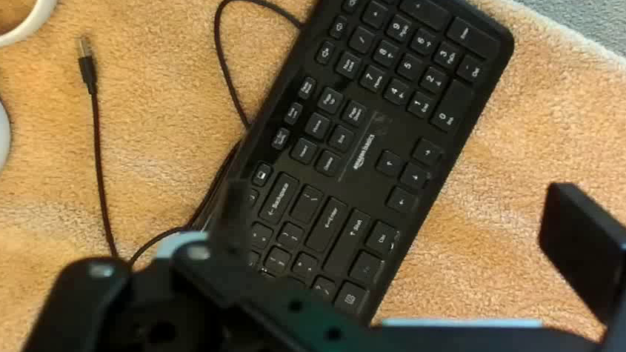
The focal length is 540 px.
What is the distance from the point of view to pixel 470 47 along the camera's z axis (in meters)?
0.37

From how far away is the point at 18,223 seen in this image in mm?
378

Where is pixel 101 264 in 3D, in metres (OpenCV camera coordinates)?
(-0.042, 0.017, 0.106)

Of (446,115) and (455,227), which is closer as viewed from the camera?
(446,115)

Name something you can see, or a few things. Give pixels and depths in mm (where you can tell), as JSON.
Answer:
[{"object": "keyboard", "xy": [332, 160], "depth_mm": 373}, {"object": "loose cable", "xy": [98, 164]}]

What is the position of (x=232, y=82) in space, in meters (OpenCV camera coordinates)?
(-0.056, -0.065, 0.374)

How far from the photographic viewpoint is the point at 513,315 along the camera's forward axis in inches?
16.61

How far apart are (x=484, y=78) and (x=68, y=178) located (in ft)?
0.98

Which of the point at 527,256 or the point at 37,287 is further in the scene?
the point at 527,256

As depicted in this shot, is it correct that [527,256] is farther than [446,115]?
Yes

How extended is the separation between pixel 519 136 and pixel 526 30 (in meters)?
0.08

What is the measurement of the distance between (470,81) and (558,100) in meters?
0.07

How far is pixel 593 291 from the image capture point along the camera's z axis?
0.455 ft

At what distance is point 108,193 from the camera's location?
0.38 meters

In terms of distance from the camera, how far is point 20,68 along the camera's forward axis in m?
0.36

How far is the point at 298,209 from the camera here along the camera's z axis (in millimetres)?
374

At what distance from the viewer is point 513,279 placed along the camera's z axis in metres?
0.42

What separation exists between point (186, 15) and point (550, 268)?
0.32m
